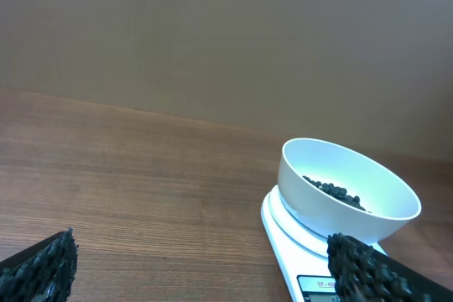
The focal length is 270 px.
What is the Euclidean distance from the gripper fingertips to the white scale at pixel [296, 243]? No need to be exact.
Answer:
26cm
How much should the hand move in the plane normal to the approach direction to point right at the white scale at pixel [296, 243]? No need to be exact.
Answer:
10cm to the right, then 16cm down
